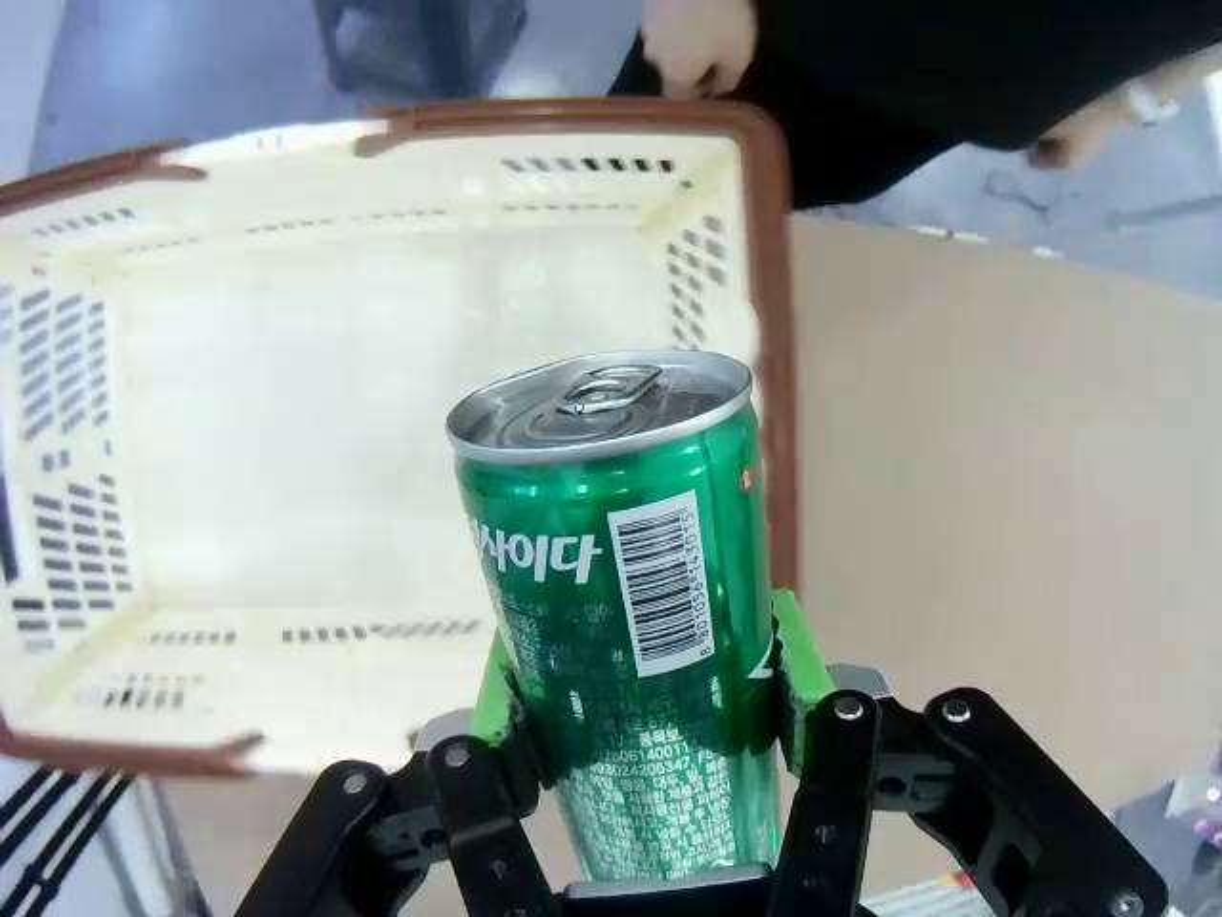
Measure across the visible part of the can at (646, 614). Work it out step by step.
Real span ≈ 4.8 cm
Endpoints: (501, 636), (771, 596)
Span in pixels = √((771 - 501)² + (636 - 596)²) = 273 px
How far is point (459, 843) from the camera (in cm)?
8.7
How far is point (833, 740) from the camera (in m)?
0.095
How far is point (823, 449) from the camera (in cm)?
46.9
